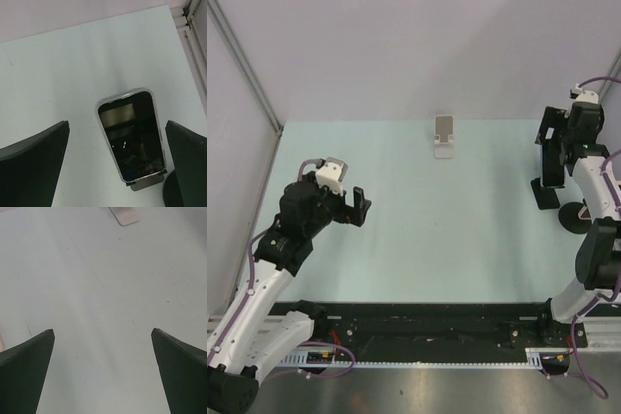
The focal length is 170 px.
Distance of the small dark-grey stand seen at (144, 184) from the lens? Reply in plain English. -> The depth of the small dark-grey stand seen at (144, 184) is 32.3 centimetres.
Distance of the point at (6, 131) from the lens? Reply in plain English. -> The depth of the point at (6, 131) is 39.5 centimetres.
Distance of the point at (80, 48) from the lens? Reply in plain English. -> The depth of the point at (80, 48) is 41.8 centimetres.
